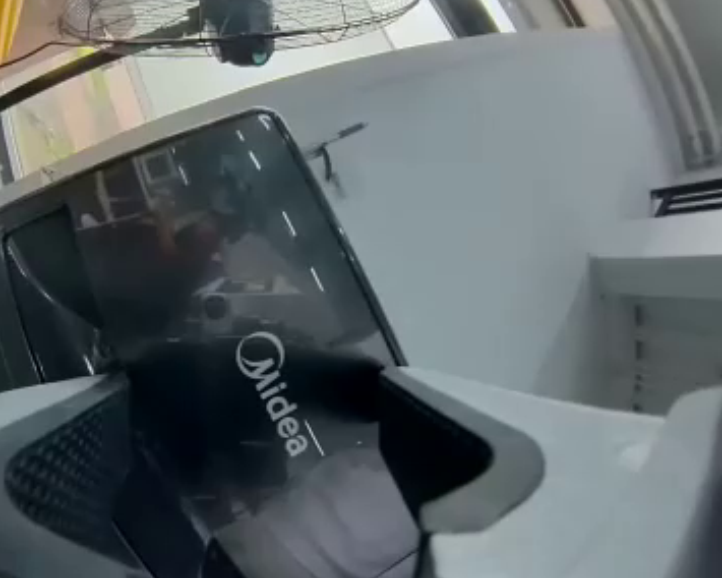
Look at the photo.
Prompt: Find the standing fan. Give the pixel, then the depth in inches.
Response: (243, 11), 18 inches

